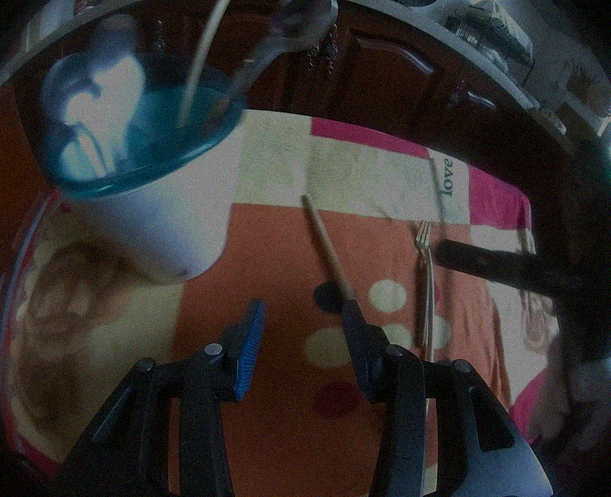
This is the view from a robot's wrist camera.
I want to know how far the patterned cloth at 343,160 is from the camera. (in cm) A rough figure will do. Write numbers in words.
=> twenty-four centimetres
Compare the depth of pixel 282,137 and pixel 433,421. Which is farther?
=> pixel 282,137
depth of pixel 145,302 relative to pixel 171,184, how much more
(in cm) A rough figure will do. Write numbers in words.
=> seven centimetres
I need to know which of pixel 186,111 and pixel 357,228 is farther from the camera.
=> pixel 357,228
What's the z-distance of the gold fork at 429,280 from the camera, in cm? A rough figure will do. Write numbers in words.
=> twenty-one centimetres
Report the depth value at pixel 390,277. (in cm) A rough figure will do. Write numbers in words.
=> twenty-one centimetres
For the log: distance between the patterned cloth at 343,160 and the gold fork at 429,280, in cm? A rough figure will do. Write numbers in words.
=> sixteen centimetres
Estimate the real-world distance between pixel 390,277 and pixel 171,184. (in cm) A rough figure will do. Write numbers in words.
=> nineteen centimetres
